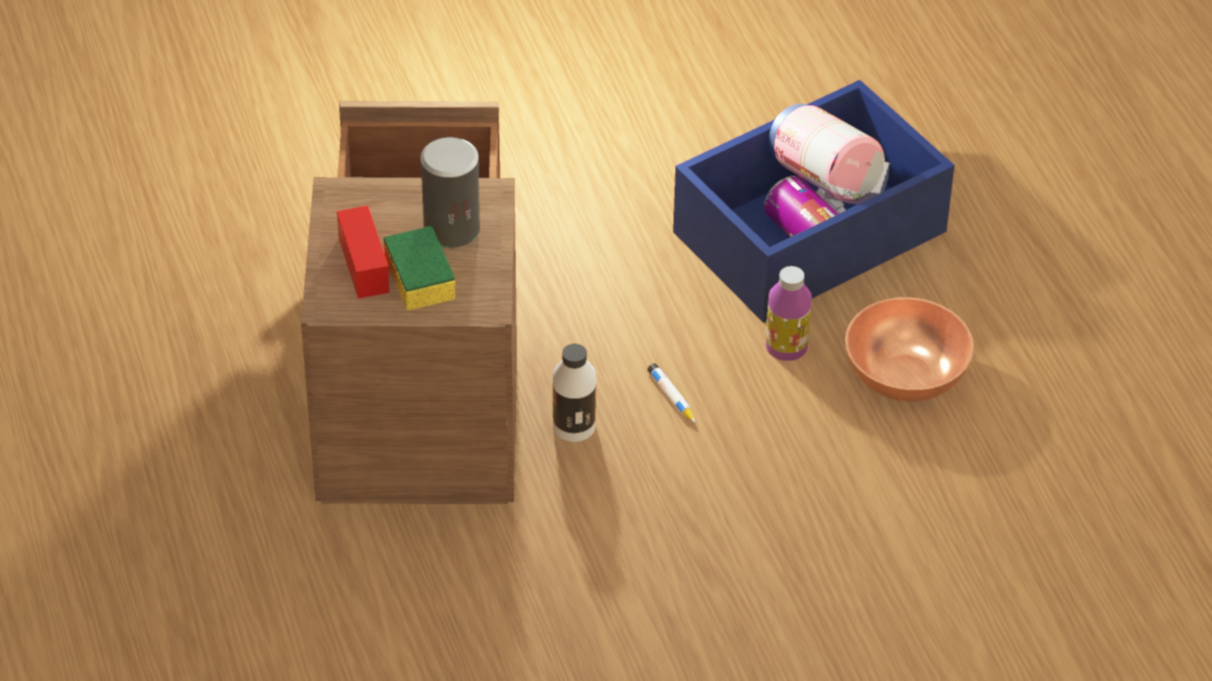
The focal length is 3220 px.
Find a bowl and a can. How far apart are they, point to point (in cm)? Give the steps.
Bowl: at (908, 348), depth ≈ 407.5 cm
Can: at (451, 191), depth ≈ 368.7 cm
Difference across the image ≈ 58.9 cm
Depth difference = 407.5 − 368.7 = 38.8 cm
Total distance = √(difference across the image² + depth difference²) = √(58.9² + 38.8²) = 70.5 cm
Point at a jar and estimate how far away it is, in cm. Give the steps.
Position in the image: (827, 151)
Edge pixels: (775, 121), (877, 182)
Apparent span = √((877 − 775)² + (182 − 121)²) = 119 px
Actual span ≈ 15.7 cm
Depth = focal length × actual span ÷ apparent span = 3220 × 15.7 ÷ 119 = 424.8 cm
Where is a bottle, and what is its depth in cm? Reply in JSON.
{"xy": [789, 316], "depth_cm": 400.7}
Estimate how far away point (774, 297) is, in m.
4.009
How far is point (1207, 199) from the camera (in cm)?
428.0
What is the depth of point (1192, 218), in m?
4.253
